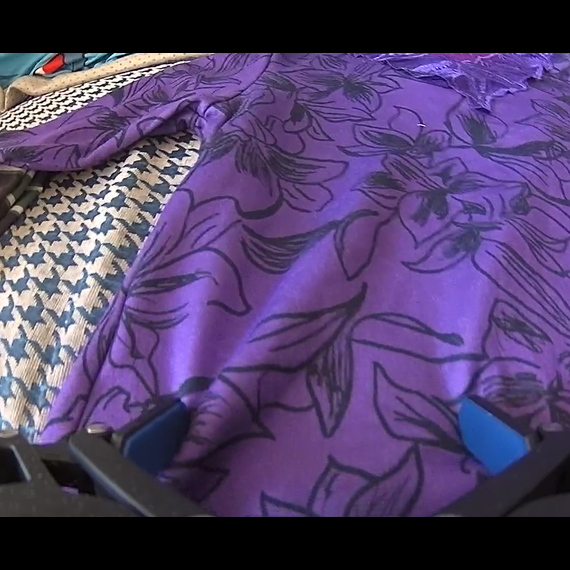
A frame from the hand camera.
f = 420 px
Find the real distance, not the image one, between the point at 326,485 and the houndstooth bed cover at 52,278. Roughly 19 centimetres.
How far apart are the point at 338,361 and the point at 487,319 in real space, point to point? Roughly 6 centimetres.
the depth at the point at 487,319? Roughly 16 centimetres.
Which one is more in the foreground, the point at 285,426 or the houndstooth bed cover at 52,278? The point at 285,426.
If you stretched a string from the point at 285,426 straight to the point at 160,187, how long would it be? Roughly 19 centimetres.
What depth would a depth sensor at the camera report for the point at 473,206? Roughly 21 centimetres.
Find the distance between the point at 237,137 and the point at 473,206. Roughly 14 centimetres.
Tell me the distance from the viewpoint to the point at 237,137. Roughly 24 centimetres.
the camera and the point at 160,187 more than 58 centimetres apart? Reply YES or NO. NO.
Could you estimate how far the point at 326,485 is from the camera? Roughly 13 centimetres.
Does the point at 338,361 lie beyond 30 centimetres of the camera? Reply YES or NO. NO.
